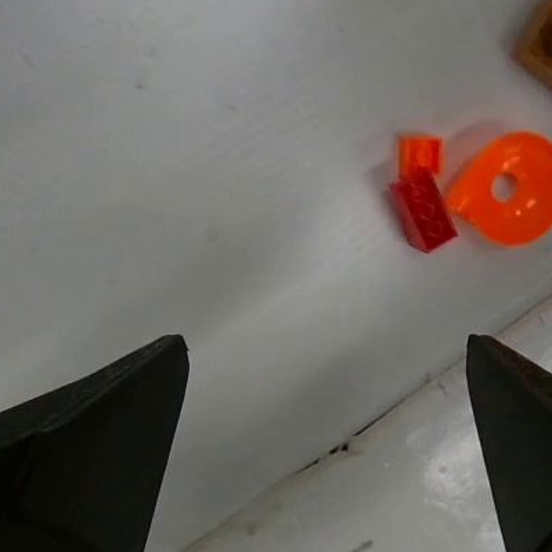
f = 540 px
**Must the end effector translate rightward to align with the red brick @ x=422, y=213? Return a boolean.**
True

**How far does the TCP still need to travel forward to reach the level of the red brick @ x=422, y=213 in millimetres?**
Around 82 millimeters forward.

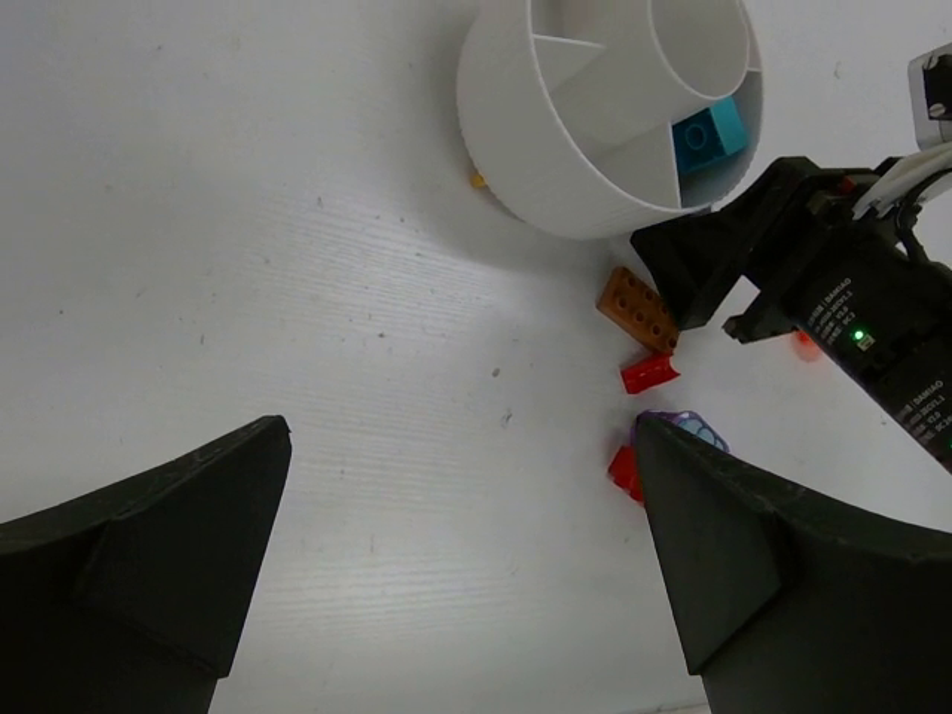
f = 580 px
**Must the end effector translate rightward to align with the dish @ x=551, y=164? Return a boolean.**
True

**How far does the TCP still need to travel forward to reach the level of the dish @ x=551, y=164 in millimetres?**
Around 154 millimeters forward.

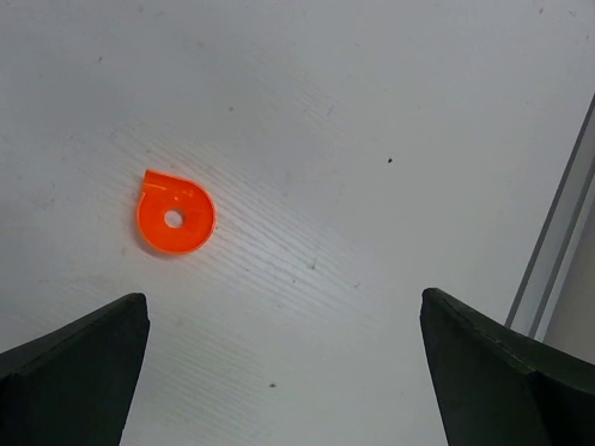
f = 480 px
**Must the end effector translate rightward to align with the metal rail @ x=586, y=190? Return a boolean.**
True

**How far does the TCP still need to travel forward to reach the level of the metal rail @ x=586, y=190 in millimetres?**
Around 258 millimeters forward.

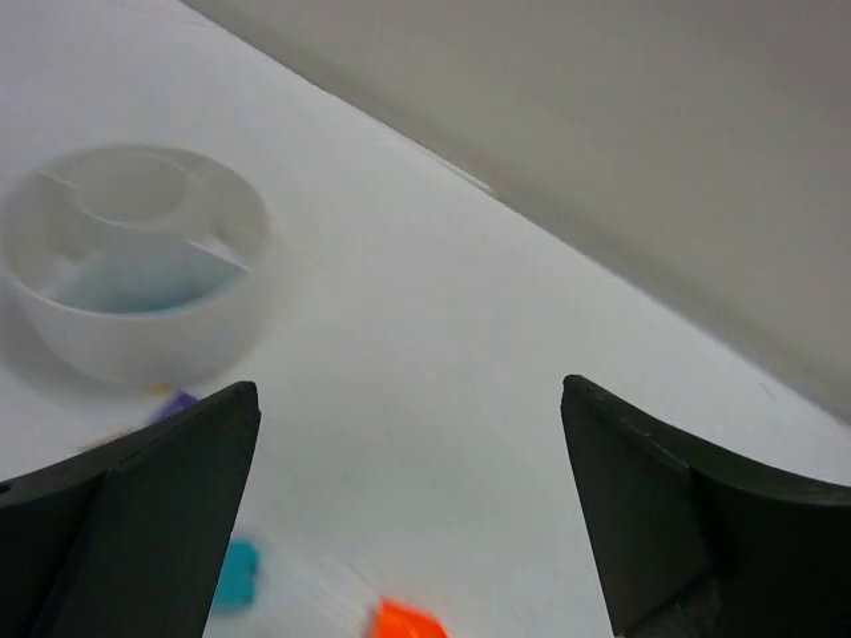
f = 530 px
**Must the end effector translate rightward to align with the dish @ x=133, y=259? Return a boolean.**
False

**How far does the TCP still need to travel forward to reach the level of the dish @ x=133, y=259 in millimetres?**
Around 141 millimeters forward.

